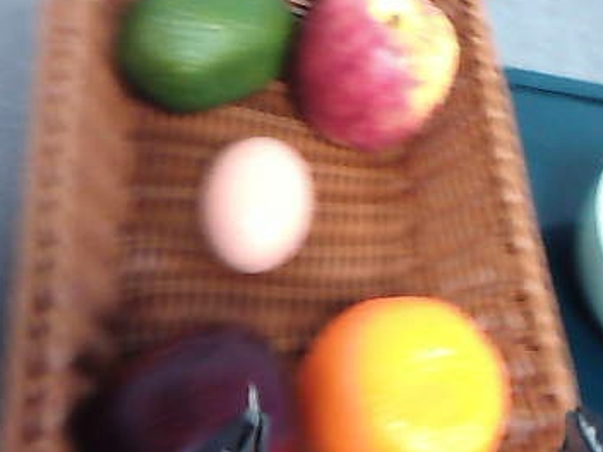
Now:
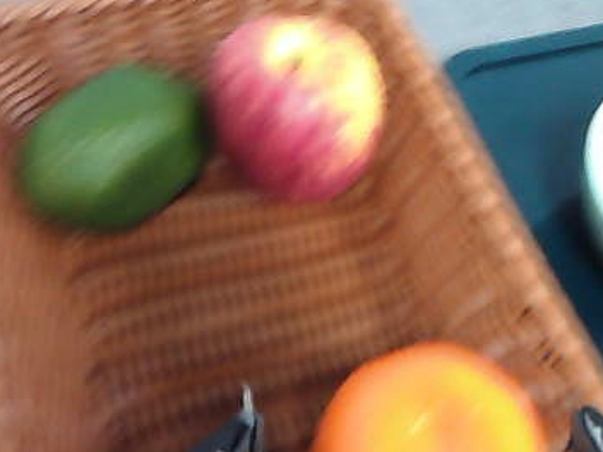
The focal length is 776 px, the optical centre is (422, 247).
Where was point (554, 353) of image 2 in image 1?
[533, 340]
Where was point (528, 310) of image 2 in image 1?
[522, 298]
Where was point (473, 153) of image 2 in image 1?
[512, 153]
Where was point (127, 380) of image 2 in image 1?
[150, 248]
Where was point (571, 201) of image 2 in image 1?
[562, 226]
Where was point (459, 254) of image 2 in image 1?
[473, 235]
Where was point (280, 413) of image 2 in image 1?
[277, 323]
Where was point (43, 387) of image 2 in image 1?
[92, 223]
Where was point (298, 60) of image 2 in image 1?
[396, 21]
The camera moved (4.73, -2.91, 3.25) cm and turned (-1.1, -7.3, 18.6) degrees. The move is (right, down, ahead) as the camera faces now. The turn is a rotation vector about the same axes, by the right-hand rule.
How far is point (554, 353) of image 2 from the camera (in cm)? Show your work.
In image 1: (533, 340)
Lens distortion: small
Corrected for the turn = (533, 340) rotated by (1.1, 7.3, -18.6) degrees = (657, 270)
Disparity in x = 657 - 554 = 103 px
Pixels from centre = 657 - 422 = 235 px
Depth = (focal length * move right - pixels from centre * move ahead) / disparity = (776 * 4.73 - 235 * 3.25) / 103 = (3670.48 - 763.75) / 103 = 2906.73 / 103 = 28.2 cm
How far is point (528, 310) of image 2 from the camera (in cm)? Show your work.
In image 1: (522, 298)
Lens distortion: small
Corrected for the turn = (522, 298) rotated by (1.1, 7.3, -18.6) degrees = (632, 233)
Disparity in x = 632 - 528 = 104 px
Pixels from centre = 632 - 422 = 210 px
Depth = (focal length * move right - pixels from centre * move ahead) / disparity = (776 * 4.73 - 210 * 3.25) / 104 = (3670.48 - 682.5) / 104 = 2987.98 / 104 = 28.7 cm
